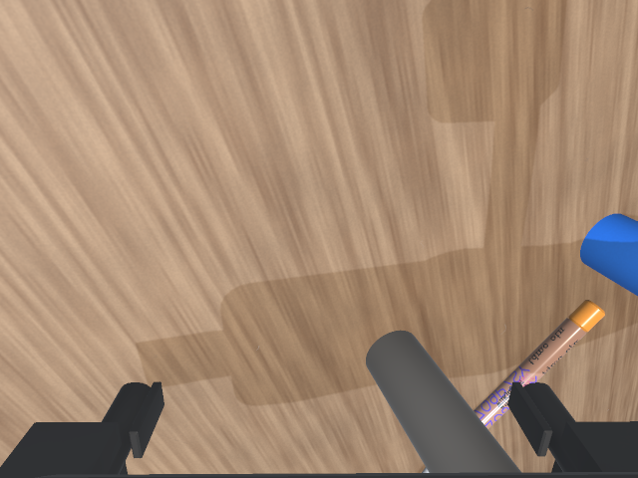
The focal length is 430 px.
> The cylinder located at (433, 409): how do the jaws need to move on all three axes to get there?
33 mm right, 14 mm down, 7 mm forward.
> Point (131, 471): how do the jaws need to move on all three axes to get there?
79 mm left, 52 mm down, 17 mm forward.
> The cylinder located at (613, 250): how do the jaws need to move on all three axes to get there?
118 mm right, 23 mm up, 56 mm forward.
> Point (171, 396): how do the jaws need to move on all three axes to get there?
59 mm left, 18 mm down, 19 mm forward.
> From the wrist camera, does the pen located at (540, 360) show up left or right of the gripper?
Right.
